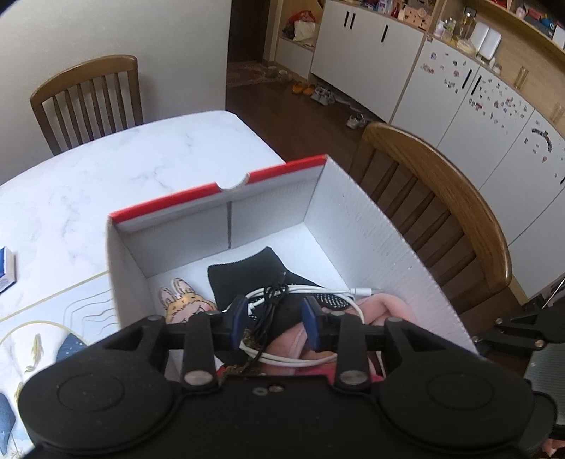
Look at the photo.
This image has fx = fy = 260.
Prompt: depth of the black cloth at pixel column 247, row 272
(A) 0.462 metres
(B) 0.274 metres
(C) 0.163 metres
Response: (B) 0.274 metres

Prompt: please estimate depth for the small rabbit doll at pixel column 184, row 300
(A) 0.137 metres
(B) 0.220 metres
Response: (B) 0.220 metres

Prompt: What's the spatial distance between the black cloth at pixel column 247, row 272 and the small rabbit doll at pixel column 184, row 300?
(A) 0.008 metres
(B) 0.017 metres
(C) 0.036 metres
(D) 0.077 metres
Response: (D) 0.077 metres

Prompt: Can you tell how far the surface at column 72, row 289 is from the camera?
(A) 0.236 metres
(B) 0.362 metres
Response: (A) 0.236 metres

